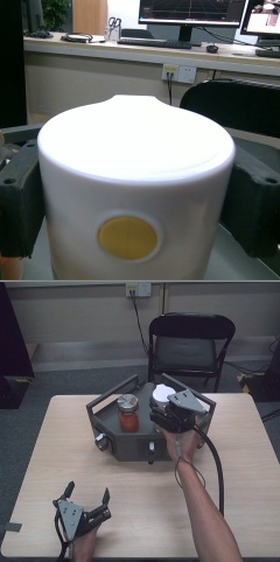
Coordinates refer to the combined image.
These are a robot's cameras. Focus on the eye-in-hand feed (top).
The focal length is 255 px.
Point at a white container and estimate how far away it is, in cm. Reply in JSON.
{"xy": [135, 175], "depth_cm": 5.9}
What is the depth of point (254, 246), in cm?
7.3
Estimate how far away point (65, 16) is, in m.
3.553
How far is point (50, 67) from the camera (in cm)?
162.5
